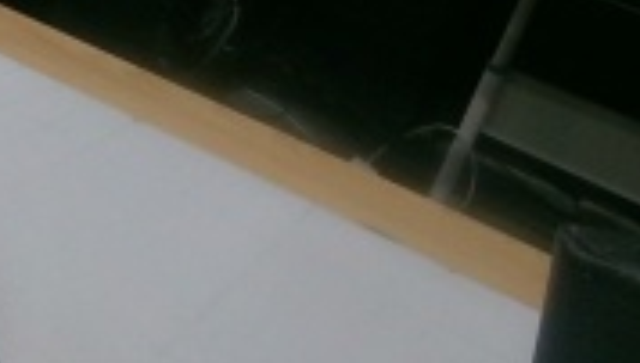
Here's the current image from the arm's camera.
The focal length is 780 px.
(1) Depth check: which is nearer the camera, the spot at (217,167) or the spot at (163,59)? Answer in a sentence.
Solution: The nearer one is the spot at (217,167).
(2) Which is the far one, the spot at (19,224) or the spot at (631,59)? Tell me briefly.
Solution: The spot at (631,59).
(3) How far from the camera would you say the spot at (426,256) is? Tell me briefly.
Solution: Somewhere near 44.5 centimeters.
(4) What's the distance to the spot at (213,213) from the camera position? Answer in a sentence.
Solution: The depth is 39.8 centimeters.
